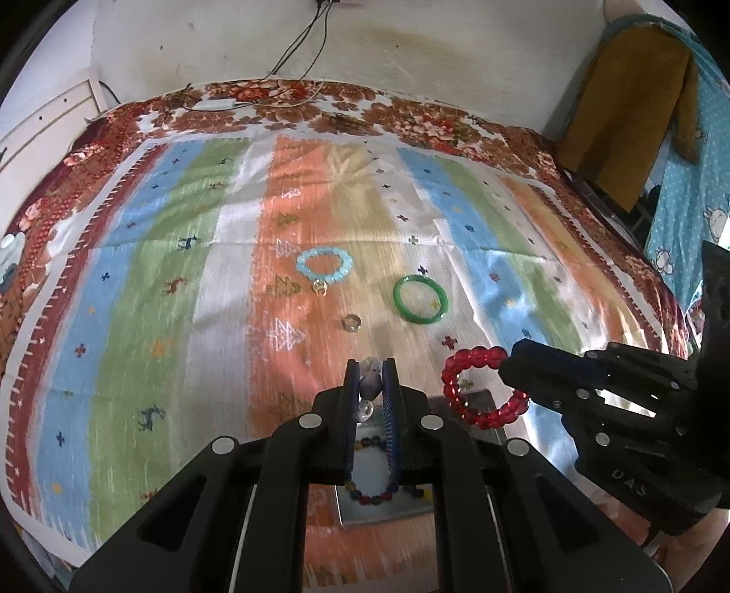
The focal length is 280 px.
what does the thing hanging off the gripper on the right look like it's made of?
shiny red beads
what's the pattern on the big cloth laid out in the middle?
multicolored stripes with small scattered motifs
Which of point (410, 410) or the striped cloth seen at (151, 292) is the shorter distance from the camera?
point (410, 410)
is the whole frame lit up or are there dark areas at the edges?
The corners are dark from vignetting, while the middle is reasonably well lit.
